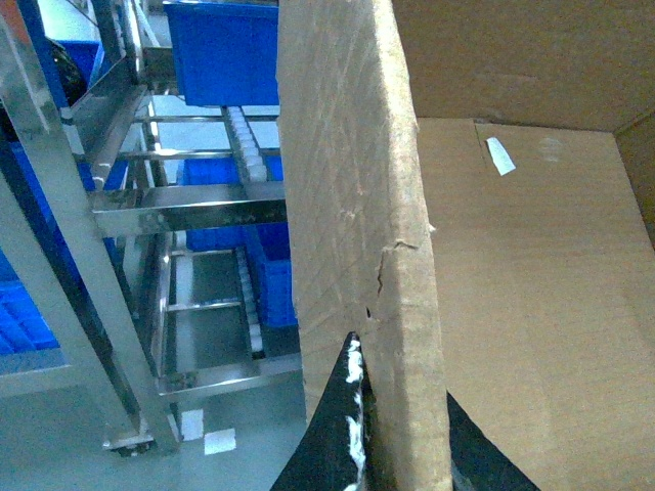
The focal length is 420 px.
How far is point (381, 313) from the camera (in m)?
0.076
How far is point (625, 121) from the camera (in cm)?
34.4
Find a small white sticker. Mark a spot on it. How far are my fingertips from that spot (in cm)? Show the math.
Where the fingertips would meet: at (373, 349), depth: about 10.0 cm
Small white sticker: at (501, 159), depth: about 31.8 cm
Forward = object depth - fingertip depth = 31.8 - 10.0 = 21.8 cm
Right of the fingertips: about 11.8 cm
Down from the fingertips: about -9.7 cm
Total distance = sqrt(forward^2 + right^2 + down^2) = sqrt(21.8^2 + 11.8^2 + (-9.7)^2) = 26.6 cm
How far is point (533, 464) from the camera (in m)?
0.249
